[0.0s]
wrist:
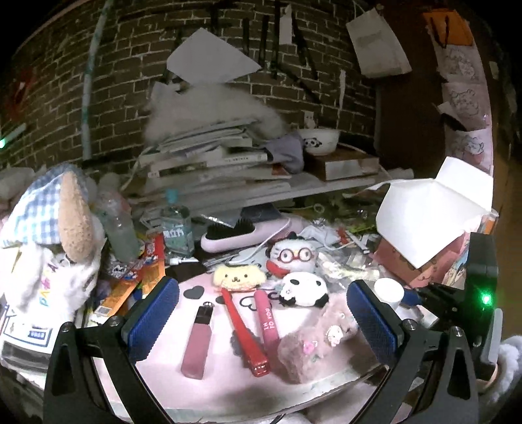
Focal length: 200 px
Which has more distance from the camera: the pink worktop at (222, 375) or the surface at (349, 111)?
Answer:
The surface at (349, 111).
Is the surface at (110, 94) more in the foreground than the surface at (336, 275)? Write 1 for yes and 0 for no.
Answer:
0
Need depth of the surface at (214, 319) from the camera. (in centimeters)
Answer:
20.9 cm.
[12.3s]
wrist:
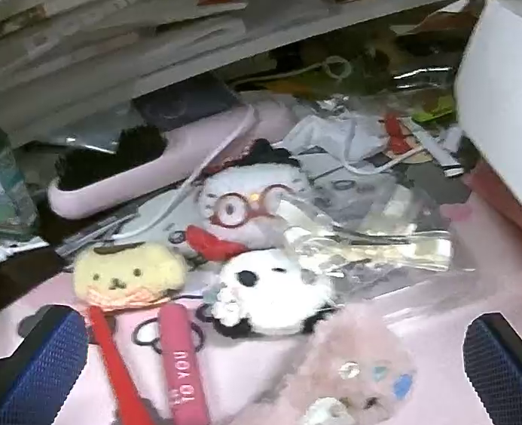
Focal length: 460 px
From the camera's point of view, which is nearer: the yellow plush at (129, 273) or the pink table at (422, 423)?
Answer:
The pink table.
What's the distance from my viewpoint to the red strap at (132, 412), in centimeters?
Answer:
19.4 cm.
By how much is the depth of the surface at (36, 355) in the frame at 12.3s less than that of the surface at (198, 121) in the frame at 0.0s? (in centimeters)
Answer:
32.4 cm.
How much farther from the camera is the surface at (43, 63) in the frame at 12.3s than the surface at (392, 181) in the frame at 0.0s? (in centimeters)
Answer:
6.2 cm.
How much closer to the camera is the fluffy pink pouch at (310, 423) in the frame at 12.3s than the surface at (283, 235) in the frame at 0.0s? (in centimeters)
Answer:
19.7 cm.
